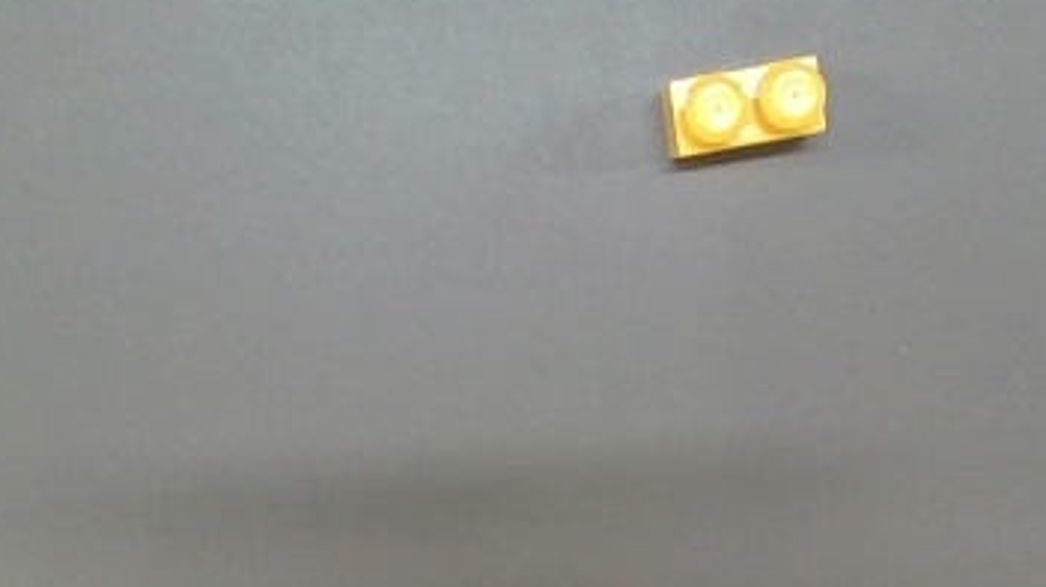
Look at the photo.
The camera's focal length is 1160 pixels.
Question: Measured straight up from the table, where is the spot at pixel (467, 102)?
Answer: 0 millimeters

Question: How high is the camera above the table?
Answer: 530 millimeters

